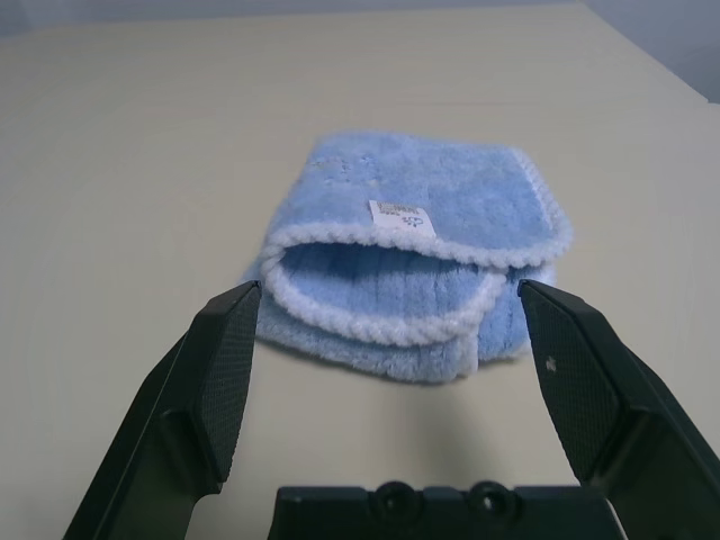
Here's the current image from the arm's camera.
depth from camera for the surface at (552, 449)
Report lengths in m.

It's 0.161 m away.

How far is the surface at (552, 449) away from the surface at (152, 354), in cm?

Around 17.0 cm, point to point.

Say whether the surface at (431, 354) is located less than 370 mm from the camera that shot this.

yes

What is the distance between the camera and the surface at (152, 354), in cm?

Close to 19.8 cm.

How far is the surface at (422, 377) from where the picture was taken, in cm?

17.7 cm, roughly.

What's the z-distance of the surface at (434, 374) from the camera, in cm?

Its depth is about 17.5 cm.

